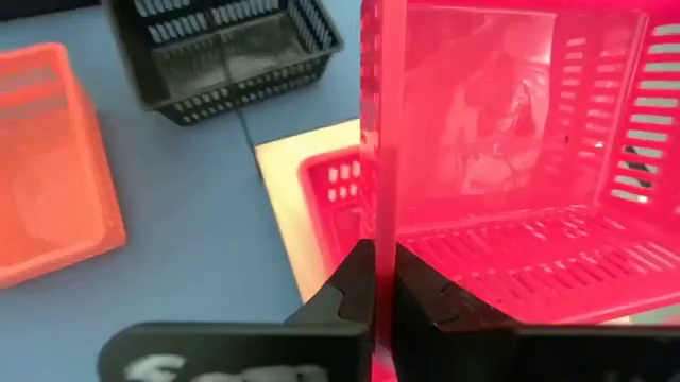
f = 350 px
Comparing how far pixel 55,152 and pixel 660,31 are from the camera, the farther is pixel 55,152.
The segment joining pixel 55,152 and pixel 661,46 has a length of 39 centimetres.
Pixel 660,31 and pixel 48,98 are 39 centimetres apart.
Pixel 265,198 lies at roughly 27 centimetres from the camera.
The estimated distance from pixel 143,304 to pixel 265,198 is 11 centimetres.
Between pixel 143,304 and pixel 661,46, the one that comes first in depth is pixel 661,46.
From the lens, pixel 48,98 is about 25 centimetres away.
